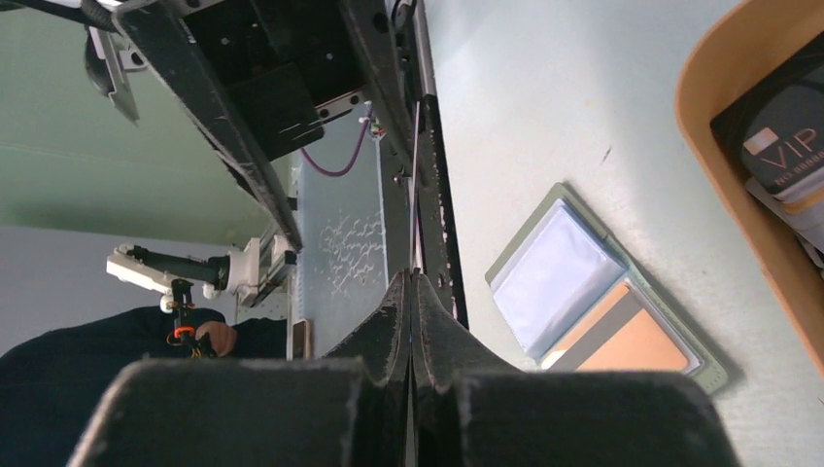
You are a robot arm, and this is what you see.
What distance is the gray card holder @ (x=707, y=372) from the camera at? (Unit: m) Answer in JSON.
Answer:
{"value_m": 0.207}
